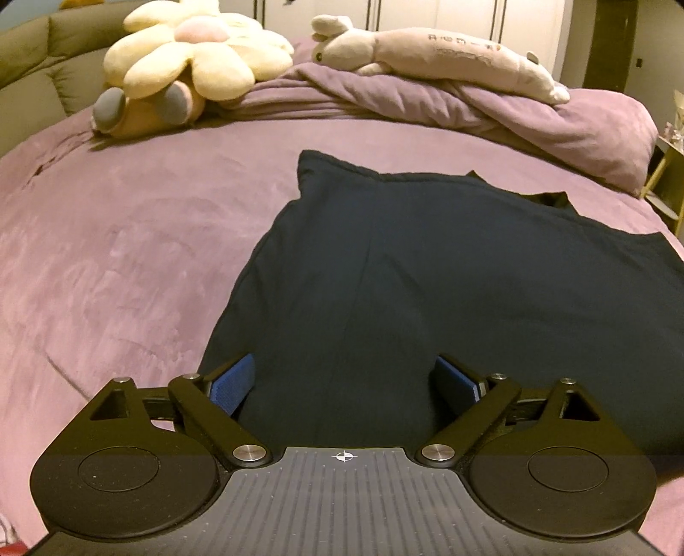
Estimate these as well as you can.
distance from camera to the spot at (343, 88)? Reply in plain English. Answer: Its depth is about 0.642 m.
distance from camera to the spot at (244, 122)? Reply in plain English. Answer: Its depth is about 0.655 m.
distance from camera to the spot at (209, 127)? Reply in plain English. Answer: Its depth is about 0.627 m.
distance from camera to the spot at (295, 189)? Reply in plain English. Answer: Its depth is about 0.407 m.
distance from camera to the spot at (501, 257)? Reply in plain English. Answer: Its depth is about 0.248 m.
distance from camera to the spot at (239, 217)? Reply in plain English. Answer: Its depth is about 0.344 m.
